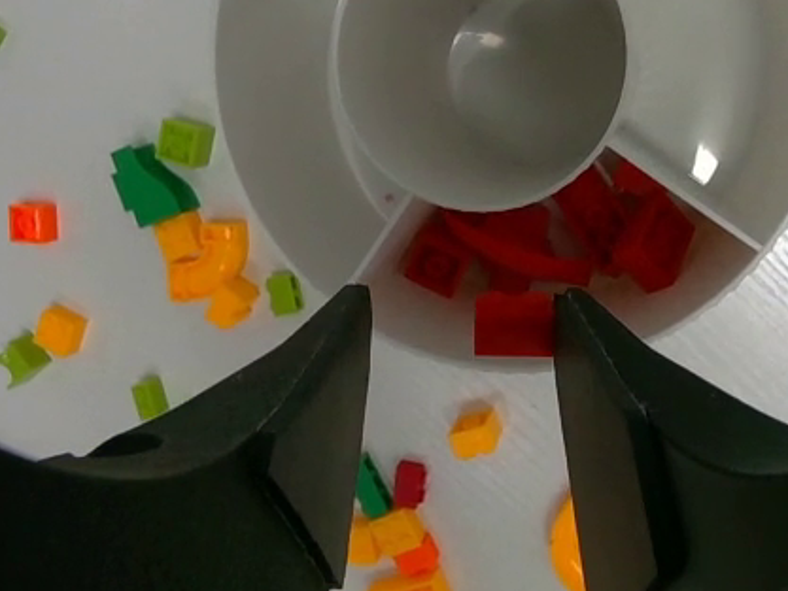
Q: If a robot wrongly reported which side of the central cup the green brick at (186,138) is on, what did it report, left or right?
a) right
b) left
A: a) right
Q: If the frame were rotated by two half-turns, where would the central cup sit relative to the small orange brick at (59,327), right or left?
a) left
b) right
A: b) right
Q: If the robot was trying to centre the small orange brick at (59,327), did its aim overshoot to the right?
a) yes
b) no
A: a) yes
